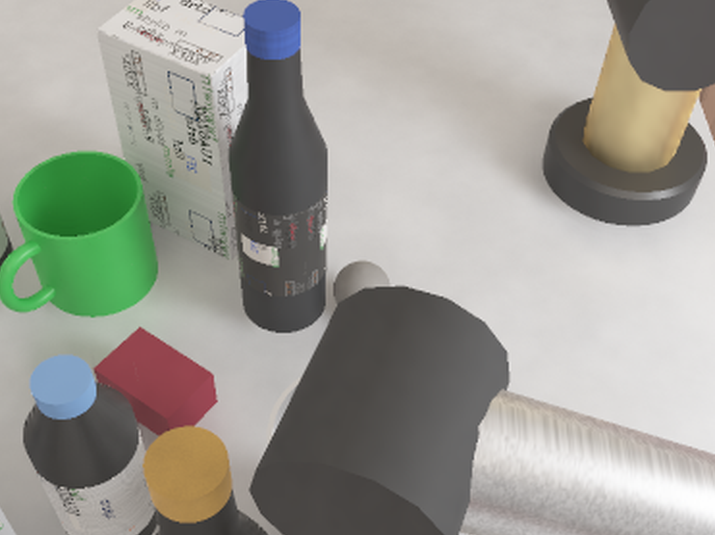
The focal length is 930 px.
**Question:** distance from camera to the point at (191,195)? In meters, please. Answer in JSON.
**Answer:** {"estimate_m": 0.667}

**Question:** depth from camera for the point at (212,239)
In meters, please. Answer in JSON.
**Answer:** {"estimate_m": 0.690}

**Question:** How far is the bottle @ (278,178) located from the point at (212,239)? In meters, please. Answer in JSON.
**Answer:** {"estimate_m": 0.158}

**Question:** Guess how far the bottle @ (278,178) is from the lens. In meters, please. Answer in JSON.
**Answer:** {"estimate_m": 0.548}

**Question:** Compute the depth of the mug @ (85,262) in camera coordinates. In meters, please. Answer in JSON.
**Answer:** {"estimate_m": 0.615}

**Question:** is the point at (239,418) closer than 1 m to the camera
Answer in JSON.
**Answer:** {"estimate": true}

**Question:** How far into the scene is the point at (361,272), counting from the camera? In meters, please. Answer in JSON.
**Answer:** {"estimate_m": 0.639}

